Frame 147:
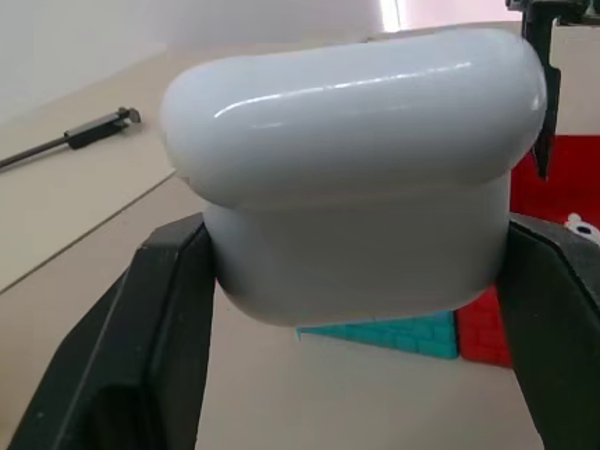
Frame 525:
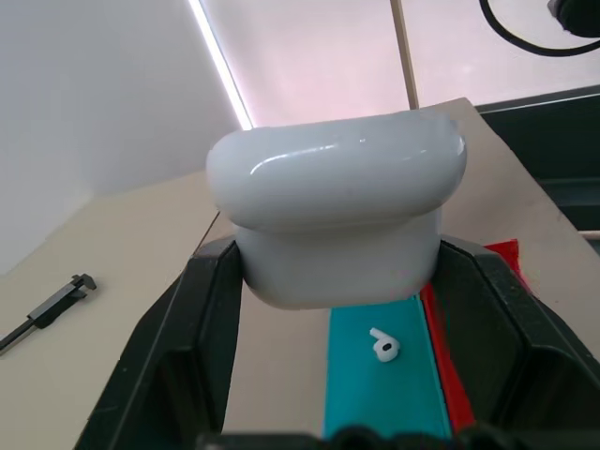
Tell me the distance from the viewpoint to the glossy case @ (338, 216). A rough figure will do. Seen from the camera, the glossy case @ (338, 216) lies at a depth of 71 mm.
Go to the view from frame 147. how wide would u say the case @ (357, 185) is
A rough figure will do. To fit around the case @ (357, 185), the fingers should spread 42 mm.
